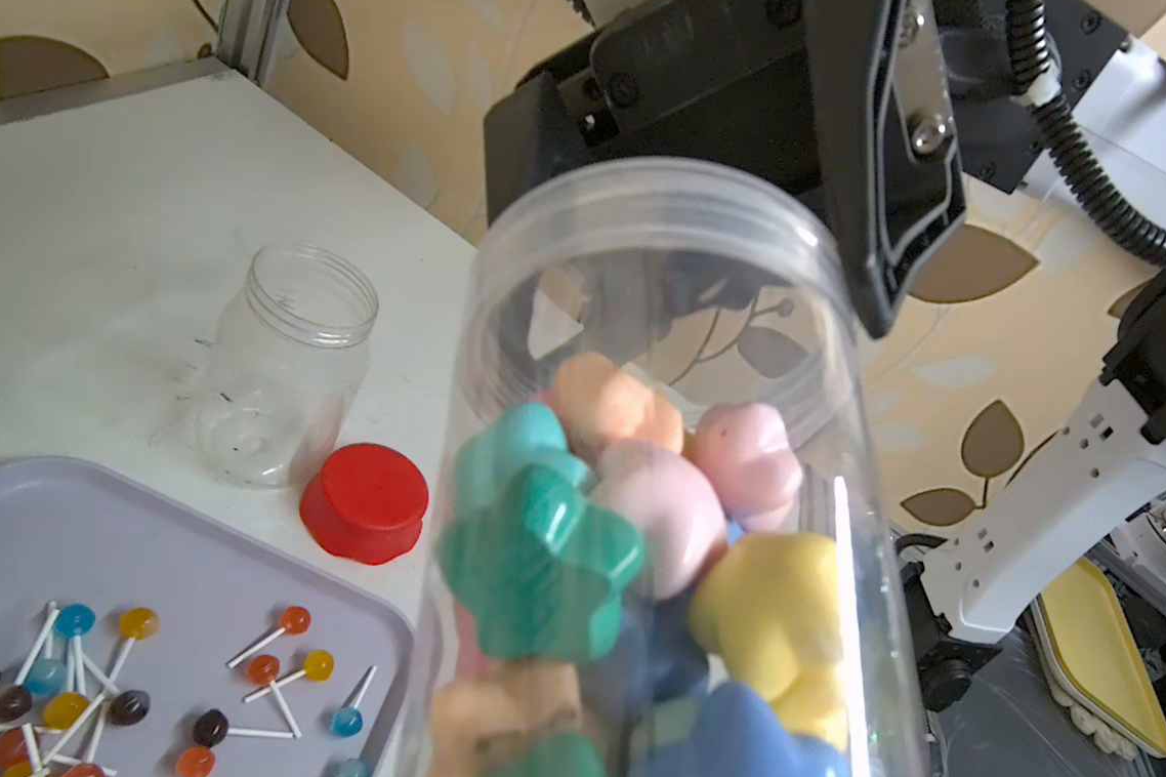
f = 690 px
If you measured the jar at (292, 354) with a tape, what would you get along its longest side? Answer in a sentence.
Judging from the image, the jar at (292, 354) is about 13.8cm long.
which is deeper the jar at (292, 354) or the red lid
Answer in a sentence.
Comparing the red lid and the jar at (292, 354), the more distant object is the red lid.
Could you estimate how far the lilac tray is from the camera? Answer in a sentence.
The distance from the camera to the lilac tray is 33.6cm.
